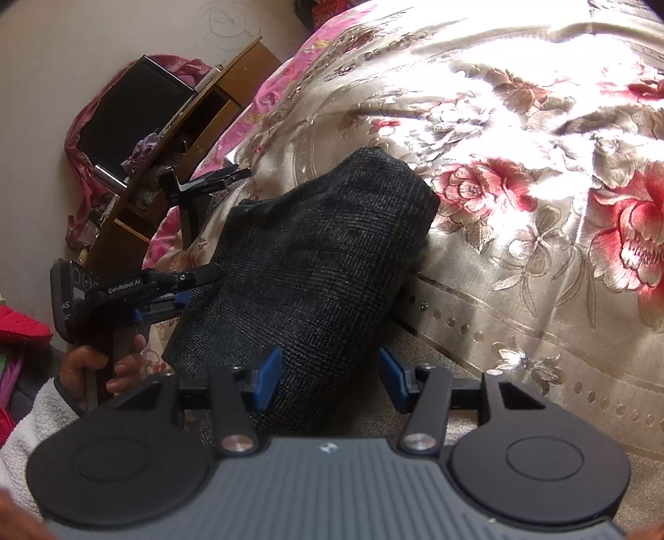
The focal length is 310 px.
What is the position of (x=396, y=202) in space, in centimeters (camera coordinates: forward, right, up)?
(17.7, 4.0, 4.7)

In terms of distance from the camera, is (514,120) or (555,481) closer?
(555,481)

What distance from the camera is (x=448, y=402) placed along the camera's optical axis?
72 millimetres

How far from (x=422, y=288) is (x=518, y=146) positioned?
0.143 m

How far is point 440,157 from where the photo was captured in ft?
0.751

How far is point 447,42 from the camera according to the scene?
311 mm

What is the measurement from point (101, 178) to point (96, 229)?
8.80 inches

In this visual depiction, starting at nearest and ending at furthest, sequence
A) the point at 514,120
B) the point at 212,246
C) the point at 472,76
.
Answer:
1. the point at 514,120
2. the point at 472,76
3. the point at 212,246

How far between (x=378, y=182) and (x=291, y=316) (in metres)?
0.098

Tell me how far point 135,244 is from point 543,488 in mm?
1141

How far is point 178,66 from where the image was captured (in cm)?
125.8

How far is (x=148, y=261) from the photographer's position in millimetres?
672

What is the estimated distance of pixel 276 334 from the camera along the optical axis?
6.63 inches

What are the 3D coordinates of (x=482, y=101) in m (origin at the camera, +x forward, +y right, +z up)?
(0.235, 0.149, 0.172)

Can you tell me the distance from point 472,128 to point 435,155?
0.158 ft

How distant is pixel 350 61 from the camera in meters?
0.446

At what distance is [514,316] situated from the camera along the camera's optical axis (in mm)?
139

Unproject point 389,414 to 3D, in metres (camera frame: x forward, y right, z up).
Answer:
(0.155, 0.033, -0.072)

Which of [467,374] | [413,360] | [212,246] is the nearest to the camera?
[467,374]

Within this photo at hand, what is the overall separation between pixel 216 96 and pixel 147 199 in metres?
0.546

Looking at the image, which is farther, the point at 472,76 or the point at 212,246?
the point at 212,246

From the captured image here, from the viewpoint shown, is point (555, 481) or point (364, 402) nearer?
point (555, 481)

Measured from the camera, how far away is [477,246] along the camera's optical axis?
171mm
